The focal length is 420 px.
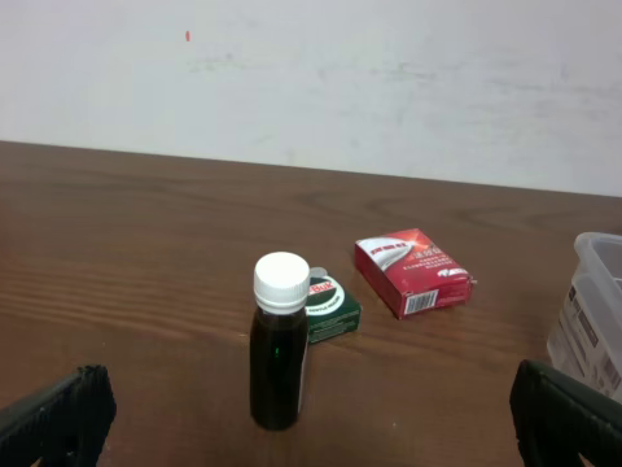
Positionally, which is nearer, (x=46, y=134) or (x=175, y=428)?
(x=175, y=428)

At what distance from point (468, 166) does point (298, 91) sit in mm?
259

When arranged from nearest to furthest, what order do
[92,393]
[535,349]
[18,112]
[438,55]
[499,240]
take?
[92,393] < [535,349] < [499,240] < [438,55] < [18,112]

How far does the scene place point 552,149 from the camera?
576 millimetres

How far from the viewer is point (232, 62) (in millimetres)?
542

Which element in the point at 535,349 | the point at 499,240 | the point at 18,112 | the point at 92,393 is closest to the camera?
the point at 92,393

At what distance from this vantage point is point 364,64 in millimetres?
533

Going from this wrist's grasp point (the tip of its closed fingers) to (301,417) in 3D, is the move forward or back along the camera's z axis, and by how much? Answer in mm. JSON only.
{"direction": "forward", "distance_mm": 176}

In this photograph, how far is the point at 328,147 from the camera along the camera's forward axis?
23.44 inches

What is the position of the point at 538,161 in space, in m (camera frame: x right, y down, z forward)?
(0.315, -0.100, 0.586)

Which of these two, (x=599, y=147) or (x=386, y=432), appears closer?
(x=386, y=432)

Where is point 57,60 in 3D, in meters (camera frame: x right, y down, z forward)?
(-0.342, -0.233, 0.555)

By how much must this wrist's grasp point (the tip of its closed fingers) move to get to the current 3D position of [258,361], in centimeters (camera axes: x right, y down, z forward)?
(-2.6, 3.6, 13.5)

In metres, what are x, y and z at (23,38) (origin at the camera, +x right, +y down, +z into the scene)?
(-0.380, -0.258, 0.543)

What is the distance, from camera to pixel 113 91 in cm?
57.2

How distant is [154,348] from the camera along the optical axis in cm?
31.0

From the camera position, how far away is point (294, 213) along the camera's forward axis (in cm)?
50.0

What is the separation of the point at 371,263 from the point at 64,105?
501 millimetres

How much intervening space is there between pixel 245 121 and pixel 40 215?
27.9 centimetres

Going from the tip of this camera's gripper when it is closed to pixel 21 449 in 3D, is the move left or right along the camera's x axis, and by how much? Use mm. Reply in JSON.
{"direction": "left", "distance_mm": 43}

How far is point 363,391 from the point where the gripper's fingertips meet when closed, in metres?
0.215

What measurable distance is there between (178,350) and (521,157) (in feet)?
1.684

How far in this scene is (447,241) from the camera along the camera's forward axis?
0.470 m

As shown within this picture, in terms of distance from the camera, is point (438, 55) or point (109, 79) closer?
point (438, 55)

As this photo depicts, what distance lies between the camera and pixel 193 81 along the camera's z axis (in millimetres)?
558

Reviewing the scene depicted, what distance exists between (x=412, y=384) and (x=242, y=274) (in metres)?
0.180

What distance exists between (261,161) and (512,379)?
43.0 centimetres
